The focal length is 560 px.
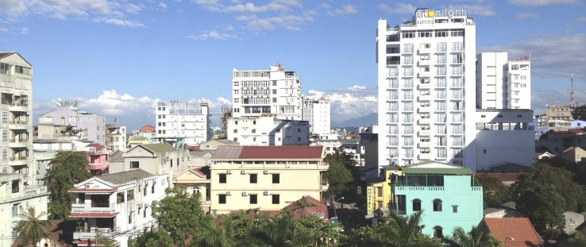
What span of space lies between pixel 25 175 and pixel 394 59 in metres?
43.7

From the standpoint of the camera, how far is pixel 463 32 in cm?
6731

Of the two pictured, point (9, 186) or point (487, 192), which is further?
point (487, 192)

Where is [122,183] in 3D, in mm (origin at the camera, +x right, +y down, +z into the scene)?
(-11452, 4057, 37406)

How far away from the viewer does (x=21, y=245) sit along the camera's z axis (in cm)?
3588

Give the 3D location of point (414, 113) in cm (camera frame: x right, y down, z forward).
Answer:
(1506, -128, 6919)

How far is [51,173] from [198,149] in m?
20.9

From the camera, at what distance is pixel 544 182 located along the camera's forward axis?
45250 mm

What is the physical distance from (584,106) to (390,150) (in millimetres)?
28821

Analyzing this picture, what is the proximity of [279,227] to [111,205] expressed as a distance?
1818 centimetres

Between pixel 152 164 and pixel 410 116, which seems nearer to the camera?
pixel 152 164

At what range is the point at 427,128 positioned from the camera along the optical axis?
6931 centimetres

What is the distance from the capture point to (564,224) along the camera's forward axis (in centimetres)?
3966

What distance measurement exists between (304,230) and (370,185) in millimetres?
27913

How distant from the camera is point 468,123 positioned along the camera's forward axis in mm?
68000

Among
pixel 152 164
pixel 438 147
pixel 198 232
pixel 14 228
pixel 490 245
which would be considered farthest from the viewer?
pixel 438 147

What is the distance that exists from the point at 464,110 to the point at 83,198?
155 ft

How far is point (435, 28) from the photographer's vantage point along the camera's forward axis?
6775 centimetres

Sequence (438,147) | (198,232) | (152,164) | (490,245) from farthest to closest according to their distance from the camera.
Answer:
(438,147) > (152,164) > (198,232) > (490,245)

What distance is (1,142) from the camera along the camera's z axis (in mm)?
45000

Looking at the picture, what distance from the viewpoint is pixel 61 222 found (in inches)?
1684

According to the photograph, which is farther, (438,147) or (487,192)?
(438,147)

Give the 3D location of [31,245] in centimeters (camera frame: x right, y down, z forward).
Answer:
(-1694, 792, 3603)
